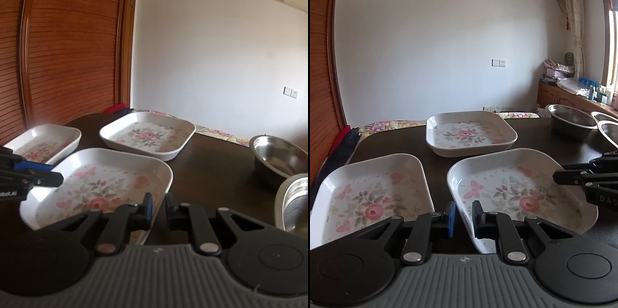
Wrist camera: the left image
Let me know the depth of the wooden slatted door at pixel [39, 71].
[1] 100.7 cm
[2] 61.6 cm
[2] 61.6 cm
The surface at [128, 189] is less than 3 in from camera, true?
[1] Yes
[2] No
[2] No
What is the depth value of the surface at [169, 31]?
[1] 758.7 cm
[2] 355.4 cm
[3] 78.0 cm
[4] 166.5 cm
[4] 166.5 cm
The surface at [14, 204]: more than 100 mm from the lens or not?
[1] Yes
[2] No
[1] Yes
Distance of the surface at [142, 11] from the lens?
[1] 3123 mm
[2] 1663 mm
[2] 1663 mm
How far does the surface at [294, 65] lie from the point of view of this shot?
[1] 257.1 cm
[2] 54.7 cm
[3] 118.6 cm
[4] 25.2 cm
[3] 118.6 cm
